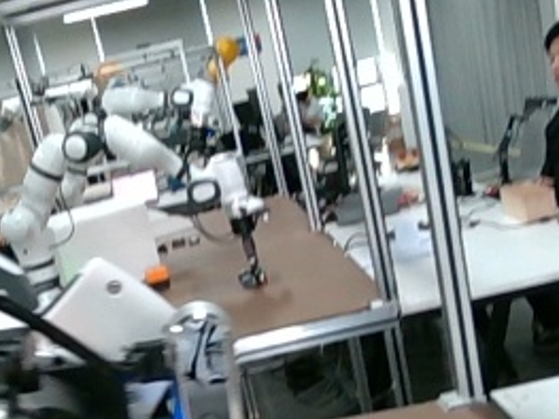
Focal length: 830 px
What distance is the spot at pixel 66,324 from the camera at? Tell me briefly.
Somewhere near 0.35 m.
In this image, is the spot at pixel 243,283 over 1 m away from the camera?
yes
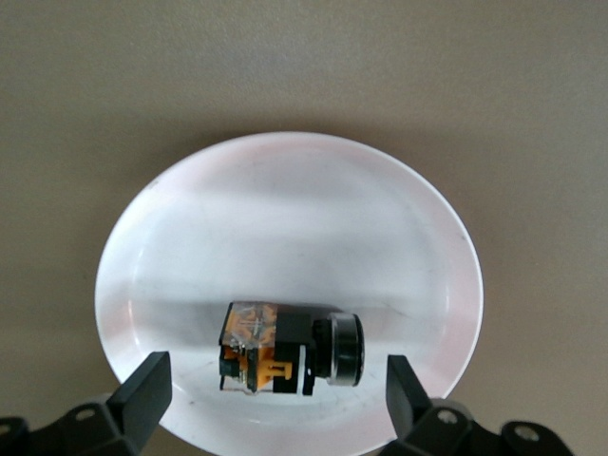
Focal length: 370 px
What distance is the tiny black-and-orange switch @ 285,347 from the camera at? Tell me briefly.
Somewhere near 0.16 m.
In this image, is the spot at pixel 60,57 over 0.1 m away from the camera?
yes
